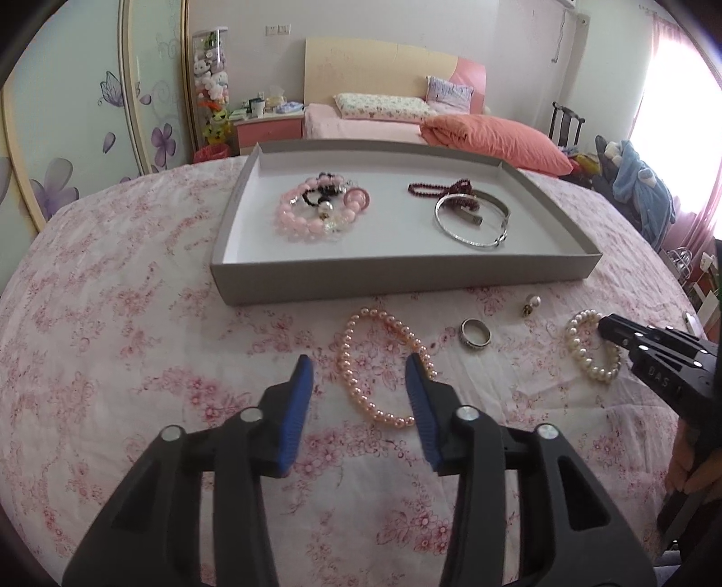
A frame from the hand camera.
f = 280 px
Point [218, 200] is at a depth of 24 cm.
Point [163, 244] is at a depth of 19 cm.
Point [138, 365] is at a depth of 12 cm.
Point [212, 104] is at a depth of 136 cm.
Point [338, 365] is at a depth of 14 cm.
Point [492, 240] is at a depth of 23 cm.
